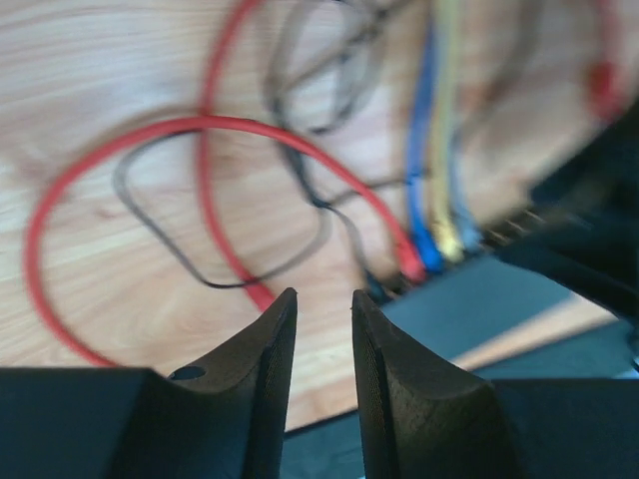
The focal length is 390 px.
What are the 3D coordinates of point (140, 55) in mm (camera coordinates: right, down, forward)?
(-85, -86, 177)

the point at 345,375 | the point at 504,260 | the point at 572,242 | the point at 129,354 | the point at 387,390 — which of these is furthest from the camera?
the point at 345,375

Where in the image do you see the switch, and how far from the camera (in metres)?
(469, 299), 0.289 metres

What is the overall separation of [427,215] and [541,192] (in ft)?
0.23

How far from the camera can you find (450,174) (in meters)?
0.25

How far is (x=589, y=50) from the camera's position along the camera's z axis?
230 mm

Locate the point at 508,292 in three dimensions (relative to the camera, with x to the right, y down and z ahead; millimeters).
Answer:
(140, 39, 296)

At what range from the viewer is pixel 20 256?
21.3 centimetres

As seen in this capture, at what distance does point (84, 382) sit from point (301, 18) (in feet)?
0.63

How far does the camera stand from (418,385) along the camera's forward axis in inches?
2.55

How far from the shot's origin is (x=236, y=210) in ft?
0.76

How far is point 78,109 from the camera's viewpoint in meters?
0.18

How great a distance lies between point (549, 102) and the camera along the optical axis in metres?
0.24

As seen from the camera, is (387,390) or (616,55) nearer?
(387,390)

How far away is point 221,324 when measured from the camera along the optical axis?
27.6 cm

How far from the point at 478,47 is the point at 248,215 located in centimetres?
16.1

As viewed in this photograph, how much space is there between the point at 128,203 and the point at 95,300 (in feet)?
0.24
